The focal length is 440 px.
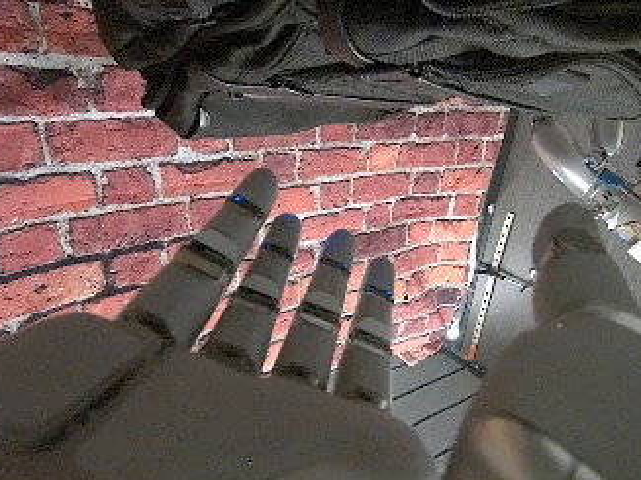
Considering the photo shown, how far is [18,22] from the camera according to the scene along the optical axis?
2.010 ft

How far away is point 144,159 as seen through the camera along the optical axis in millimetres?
756

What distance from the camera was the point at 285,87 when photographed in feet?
1.12

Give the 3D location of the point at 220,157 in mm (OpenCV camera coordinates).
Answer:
(-179, -137, 834)

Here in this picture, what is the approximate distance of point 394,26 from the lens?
7.95 inches

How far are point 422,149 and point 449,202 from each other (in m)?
0.19

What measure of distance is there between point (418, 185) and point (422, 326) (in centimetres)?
42.3

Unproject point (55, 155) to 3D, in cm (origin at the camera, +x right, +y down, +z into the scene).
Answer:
(-37.7, -10.9, 67.3)

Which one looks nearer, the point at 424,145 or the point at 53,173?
the point at 53,173

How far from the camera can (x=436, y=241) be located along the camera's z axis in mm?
1251

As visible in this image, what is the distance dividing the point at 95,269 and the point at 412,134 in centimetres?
74.8

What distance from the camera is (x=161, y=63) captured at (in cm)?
36.0

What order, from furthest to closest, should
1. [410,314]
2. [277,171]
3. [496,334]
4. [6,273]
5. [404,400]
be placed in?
[496,334] > [404,400] > [410,314] > [277,171] > [6,273]

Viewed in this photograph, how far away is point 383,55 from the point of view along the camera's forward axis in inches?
8.56

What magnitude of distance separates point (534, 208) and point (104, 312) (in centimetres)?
216.7

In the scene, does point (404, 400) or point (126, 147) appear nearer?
point (126, 147)

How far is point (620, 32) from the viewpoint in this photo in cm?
18.5

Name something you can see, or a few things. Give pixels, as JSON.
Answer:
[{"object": "black backpack", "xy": [406, 2]}]
